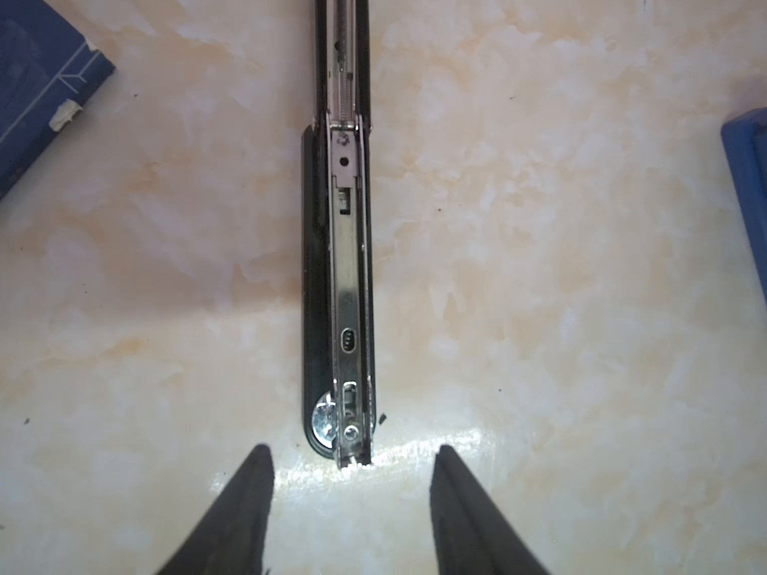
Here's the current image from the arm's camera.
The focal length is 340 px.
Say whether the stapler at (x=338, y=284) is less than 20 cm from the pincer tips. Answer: yes
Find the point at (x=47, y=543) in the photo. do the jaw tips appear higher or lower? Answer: higher
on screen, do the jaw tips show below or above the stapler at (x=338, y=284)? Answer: below
